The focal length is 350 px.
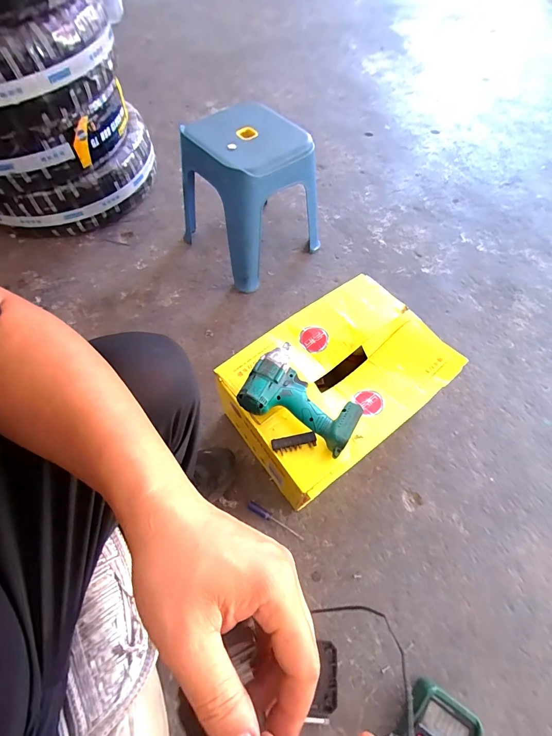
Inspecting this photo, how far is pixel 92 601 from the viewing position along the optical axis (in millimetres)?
437

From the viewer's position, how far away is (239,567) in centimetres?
18.5

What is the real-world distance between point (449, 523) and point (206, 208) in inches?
42.69

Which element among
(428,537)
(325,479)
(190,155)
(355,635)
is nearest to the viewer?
(325,479)

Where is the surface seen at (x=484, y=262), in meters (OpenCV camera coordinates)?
(0.634, -0.320, 1.059)

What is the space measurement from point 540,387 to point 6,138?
148.6 cm

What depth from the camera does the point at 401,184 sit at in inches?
48.44

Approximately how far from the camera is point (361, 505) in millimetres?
730

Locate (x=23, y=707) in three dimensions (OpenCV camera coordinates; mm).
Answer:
(-192, 258, 265)

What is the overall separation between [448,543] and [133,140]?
4.492 ft

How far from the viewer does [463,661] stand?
1.993 feet

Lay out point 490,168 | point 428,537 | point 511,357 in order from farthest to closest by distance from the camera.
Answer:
point 490,168, point 511,357, point 428,537

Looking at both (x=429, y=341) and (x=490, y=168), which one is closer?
(x=429, y=341)

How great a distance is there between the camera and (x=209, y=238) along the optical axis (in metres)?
1.12

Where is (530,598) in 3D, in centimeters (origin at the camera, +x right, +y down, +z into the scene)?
(48.0, 43.6, 65.8)

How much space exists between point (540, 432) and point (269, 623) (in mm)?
894

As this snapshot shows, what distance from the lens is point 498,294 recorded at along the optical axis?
1002 millimetres

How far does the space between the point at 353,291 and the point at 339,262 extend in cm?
37.7

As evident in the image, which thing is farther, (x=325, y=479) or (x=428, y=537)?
(x=428, y=537)

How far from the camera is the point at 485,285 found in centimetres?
101.7

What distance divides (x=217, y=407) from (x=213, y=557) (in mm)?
651

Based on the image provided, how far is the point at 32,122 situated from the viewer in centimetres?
85.8

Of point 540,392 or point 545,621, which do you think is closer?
point 545,621
